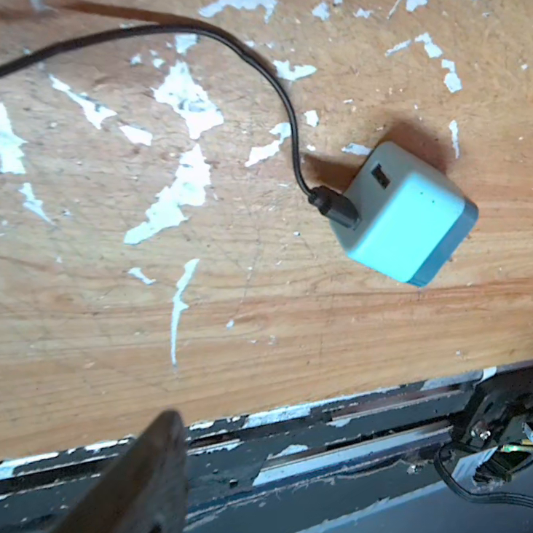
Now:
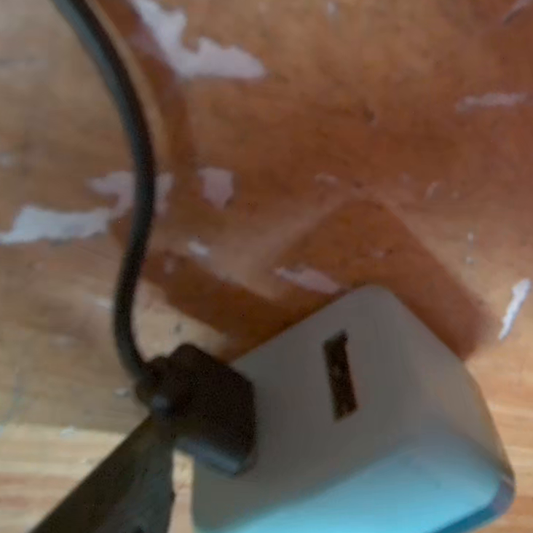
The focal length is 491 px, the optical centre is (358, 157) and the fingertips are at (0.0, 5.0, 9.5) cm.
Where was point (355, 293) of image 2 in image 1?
[377, 148]
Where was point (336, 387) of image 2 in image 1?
[382, 182]
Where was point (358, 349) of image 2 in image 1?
[385, 164]
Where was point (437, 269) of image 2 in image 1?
[408, 127]
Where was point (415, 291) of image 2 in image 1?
[404, 141]
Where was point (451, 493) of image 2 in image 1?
[442, 205]
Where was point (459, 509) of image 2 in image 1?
[451, 216]
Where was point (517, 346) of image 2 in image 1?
[469, 160]
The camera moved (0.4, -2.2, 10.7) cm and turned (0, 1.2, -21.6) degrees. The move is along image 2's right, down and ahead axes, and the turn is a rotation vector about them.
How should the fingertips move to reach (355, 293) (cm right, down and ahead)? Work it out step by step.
In image 1: (377, 148)
Lens distortion: small
Corrected for the turn = (377, 148) rotated by (0, -1.2, 21.6) degrees = (369, 154)
Shift in y = 154 − 293 = -139 px
Pixels from centre = 154 − 157 = -3 px
Depth = (focal length × move down − pixels from centre × move ahead) ÷ shift = (491 × (-2.2) − (-3) × 10.7) ÷ (-139) = (-1080.2 − (-32.1)) ÷ (-139) = -1048.1 ÷ (-139) = 7.5 cm
Right of the camera = (x − centre x) × depth ÷ focal length = (355 − 358) × 7.5 ÷ 491 = 0.0 cm
Down from the camera = (y − centre y) × depth ÷ focal length = (293 − 157) × 7.5 ÷ 491 = 2.1 cm
From the fingertips = (right, down, depth) − fingertips = (0.0, 2.1, 7.5) − (0.0, 5.0, 9.5) = (0.0, -2.9, -2.0) cm
Would the fingertips close on that exact spot? no
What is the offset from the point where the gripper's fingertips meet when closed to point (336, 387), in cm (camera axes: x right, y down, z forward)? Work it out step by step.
In image 1: (382, 182)
Lens distortion: small
Corrected for the turn = (382, 182) rotated by (0, -1.2, 21.6) degrees = (361, 187)
Shift in y = 187 − 387 = -200 px
Pixels from centre = 187 − 157 = 30 px
Depth = (focal length × move down − pixels from centre × move ahead) ÷ shift = (491 × (-2.2) − 30 × 10.7) ÷ (-200) = (-1080.2 − 321) ÷ (-200) = -1401.2 ÷ (-200) = 7.0 cm
Right of the camera ≈ -0.3 cm
Down from the camera ≈ 3.1 cm
From the fingertips = (right, down, depth) − fingertips = (-0.3, 3.1, 7.0) − (0.0, 5.0, 9.5) = (-0.3, -1.9, -2.5) cm
Would the fingertips close on that exact spot? no
